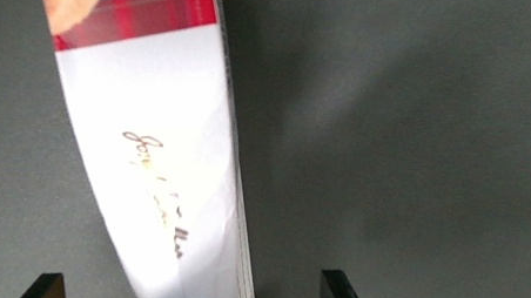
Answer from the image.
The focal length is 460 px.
Q1. Where do I need to move, side to side and up and down, to be pointing at the red cookie box near (155, 192) in cm?
A1. Left 0.3 centimetres; up 4.9 centimetres.

